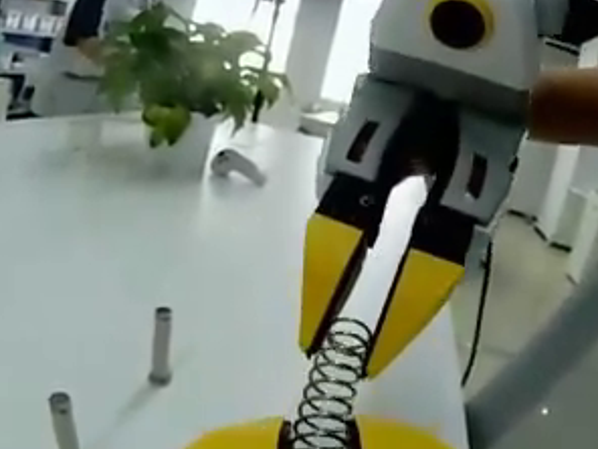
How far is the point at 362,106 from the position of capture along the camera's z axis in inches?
7.22

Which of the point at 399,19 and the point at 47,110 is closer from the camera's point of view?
the point at 399,19

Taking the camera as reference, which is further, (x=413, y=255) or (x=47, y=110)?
(x=47, y=110)

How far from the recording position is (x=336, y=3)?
4.677 metres

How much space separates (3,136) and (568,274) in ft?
13.898

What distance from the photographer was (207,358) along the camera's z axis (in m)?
0.313

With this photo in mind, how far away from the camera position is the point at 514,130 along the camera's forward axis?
170 millimetres

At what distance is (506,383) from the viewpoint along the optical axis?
29.5 centimetres

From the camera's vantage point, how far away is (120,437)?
217 mm

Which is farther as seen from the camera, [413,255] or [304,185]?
[304,185]

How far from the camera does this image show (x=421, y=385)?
0.326 m

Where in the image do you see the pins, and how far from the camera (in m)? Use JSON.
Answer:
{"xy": [65, 435], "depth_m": 0.169}

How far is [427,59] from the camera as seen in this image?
163 mm

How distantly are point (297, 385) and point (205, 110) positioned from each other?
24.17 inches

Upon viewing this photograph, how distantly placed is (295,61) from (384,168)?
5.120 meters

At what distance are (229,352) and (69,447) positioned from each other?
0.166 meters

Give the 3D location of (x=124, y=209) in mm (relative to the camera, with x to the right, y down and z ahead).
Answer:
(-252, -21, 579)

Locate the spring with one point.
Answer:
(332, 397)

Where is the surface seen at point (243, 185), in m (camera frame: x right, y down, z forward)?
(-0.110, -0.077, 0.836)
